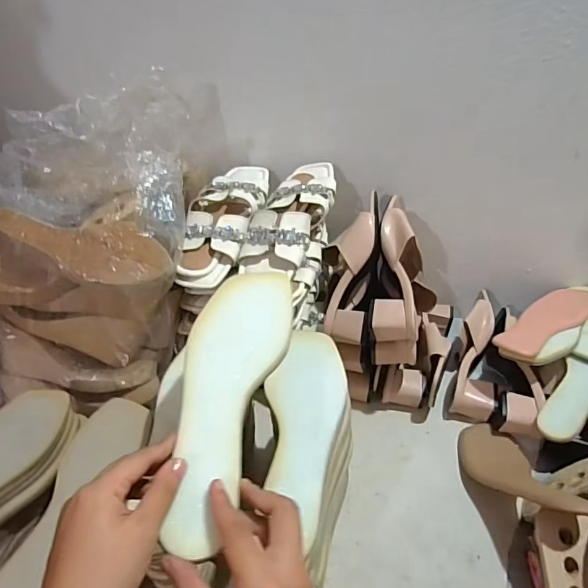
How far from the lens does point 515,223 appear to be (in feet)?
2.428

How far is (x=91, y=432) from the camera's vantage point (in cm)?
52.1

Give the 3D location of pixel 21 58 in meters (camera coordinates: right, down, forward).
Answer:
(-0.426, -0.369, 0.727)

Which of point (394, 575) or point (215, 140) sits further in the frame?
point (215, 140)

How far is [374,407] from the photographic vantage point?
0.709 metres

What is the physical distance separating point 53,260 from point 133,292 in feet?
0.306

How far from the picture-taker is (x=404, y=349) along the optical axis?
643mm

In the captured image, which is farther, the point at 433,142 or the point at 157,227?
the point at 433,142

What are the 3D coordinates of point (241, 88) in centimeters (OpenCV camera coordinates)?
(-7.9, -31.2, 69.7)

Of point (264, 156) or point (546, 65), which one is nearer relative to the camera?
point (546, 65)

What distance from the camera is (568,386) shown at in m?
0.631

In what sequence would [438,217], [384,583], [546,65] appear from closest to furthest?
[384,583] → [546,65] → [438,217]

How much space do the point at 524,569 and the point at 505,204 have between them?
0.517 meters

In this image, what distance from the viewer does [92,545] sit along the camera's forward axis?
0.249 metres

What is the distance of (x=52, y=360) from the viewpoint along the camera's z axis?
23.34 inches

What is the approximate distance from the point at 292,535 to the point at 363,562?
0.331 m

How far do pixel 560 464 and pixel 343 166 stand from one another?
53.6 cm

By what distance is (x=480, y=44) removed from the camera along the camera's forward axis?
59.6 centimetres

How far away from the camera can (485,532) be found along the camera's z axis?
0.562 m

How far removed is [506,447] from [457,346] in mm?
190

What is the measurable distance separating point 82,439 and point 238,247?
301mm

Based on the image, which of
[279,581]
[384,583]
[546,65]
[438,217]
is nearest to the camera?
[279,581]

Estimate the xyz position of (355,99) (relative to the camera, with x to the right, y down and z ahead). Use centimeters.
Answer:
(9.4, -29.4, 69.0)
